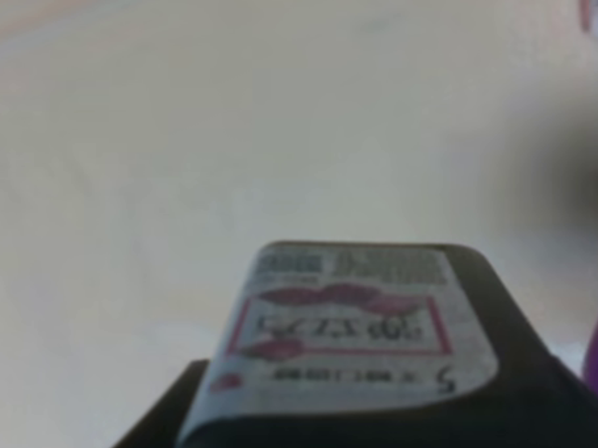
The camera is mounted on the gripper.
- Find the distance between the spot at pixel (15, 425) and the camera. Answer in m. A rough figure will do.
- 0.32m
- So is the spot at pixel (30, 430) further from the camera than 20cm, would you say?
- yes
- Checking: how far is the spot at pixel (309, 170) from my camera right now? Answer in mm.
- 278mm
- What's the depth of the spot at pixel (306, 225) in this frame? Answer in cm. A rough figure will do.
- 28cm
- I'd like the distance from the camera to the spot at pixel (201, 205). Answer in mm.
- 289mm
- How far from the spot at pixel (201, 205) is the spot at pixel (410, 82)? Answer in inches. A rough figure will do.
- 3in
